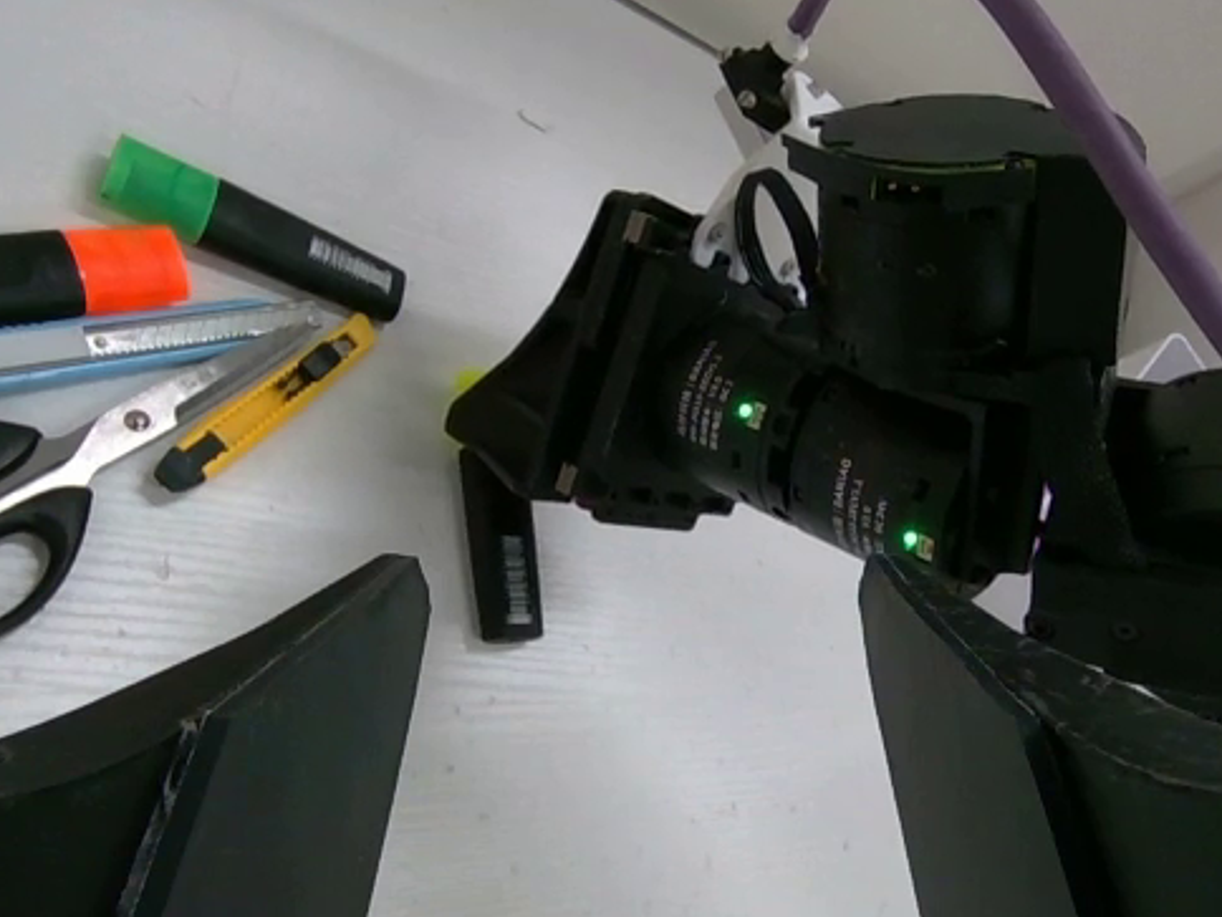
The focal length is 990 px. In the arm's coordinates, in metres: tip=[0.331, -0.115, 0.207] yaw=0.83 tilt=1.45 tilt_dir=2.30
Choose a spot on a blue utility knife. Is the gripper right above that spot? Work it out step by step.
Blue utility knife: pixel (66, 352)
Going straight down, the gripper lands at: (220, 793)
Gap right in the picture ≈ -0.073 m
Gap up in the picture ≈ 0.114 m
Picture right, in the arm's axes = (cos(yaw), sin(yaw)) = (cos(0.83), sin(0.83)) = (0.675, 0.738)
Picture up, in the arm's axes = (-sin(yaw), cos(yaw)) = (-0.738, 0.675)
Move = gap right · picture right + gap up · picture up = -0.073 · (0.675, 0.738) + 0.114 · (-0.738, 0.675) = (-0.133, 0.023) m
Goal = tip + move = (0.331, -0.115) + (-0.133, 0.023) = (0.198, -0.092) m
Length of the move = √((-0.133)² + 0.023²) = 0.135 m
Lined up (within 0.02 m)? 0.135 ≥ 0.02, so no
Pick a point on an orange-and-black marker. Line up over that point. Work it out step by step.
Orange-and-black marker: pixel (16, 276)
Going straight down, the gripper lands at: (220, 793)
Gap right in the picture ≈ -0.093 m
Gap up in the picture ≈ 0.129 m
Picture right, in the arm's axes = (cos(yaw), sin(yaw)) = (cos(0.83), sin(0.83)) = (0.675, 0.738)
Picture up, in the arm's axes = (-sin(yaw), cos(yaw)) = (-0.738, 0.675)
Move = gap right · picture right + gap up · picture up = -0.093 · (0.675, 0.738) + 0.129 · (-0.738, 0.675) = (-0.158, 0.018) m
Goal = tip + move = (0.331, -0.115) + (-0.158, 0.018) = (0.173, -0.097) m
Length of the move = √((-0.158)² + 0.018²) = 0.159 m
Lined up before the move (within 0.02 m)? 0.159 ≥ 0.02, so no
